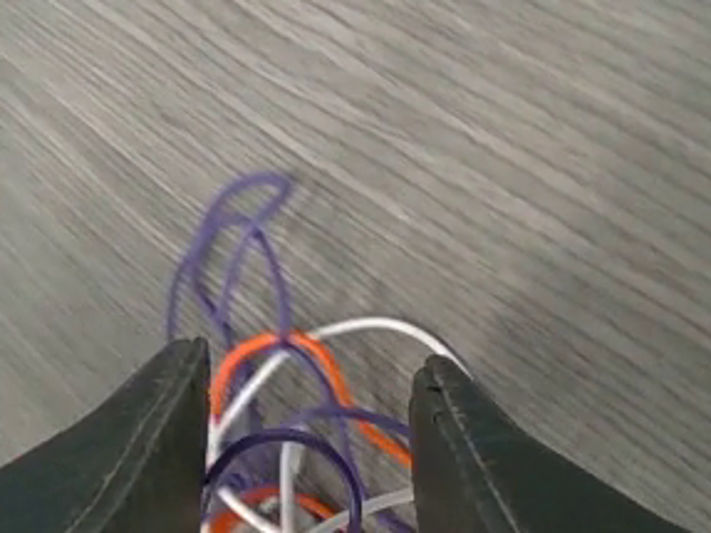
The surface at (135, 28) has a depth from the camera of 22.5 cm.
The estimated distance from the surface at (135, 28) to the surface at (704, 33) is 13.0 cm.
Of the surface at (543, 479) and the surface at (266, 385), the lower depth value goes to the surface at (543, 479).
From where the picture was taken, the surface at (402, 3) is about 18.5 cm away.
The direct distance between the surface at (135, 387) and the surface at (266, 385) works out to 8.7 cm.
